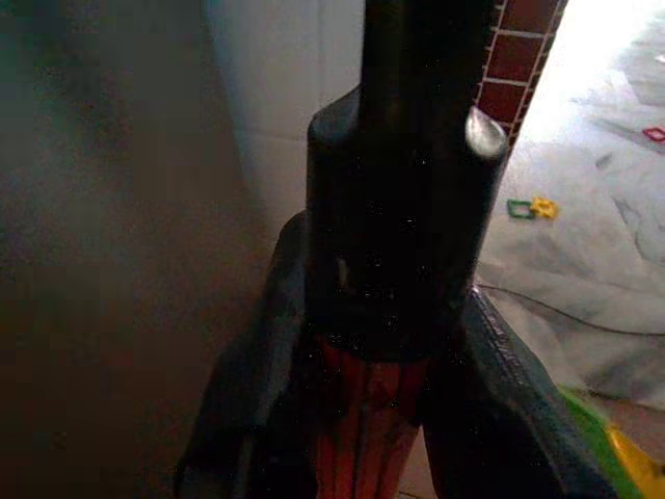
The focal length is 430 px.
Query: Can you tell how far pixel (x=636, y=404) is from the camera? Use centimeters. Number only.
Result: 83.9
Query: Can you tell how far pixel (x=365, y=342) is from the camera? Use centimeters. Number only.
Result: 6.2
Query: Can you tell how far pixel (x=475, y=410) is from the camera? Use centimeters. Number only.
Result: 6.1
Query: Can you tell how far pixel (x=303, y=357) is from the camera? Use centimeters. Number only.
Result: 6.1
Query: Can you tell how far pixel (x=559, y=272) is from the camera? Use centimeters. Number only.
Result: 104.3
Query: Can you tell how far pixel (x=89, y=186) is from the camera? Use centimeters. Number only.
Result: 27.0
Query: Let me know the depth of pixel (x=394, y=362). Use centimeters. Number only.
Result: 6.4
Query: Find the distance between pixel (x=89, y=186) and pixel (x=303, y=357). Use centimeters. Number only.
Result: 26.5
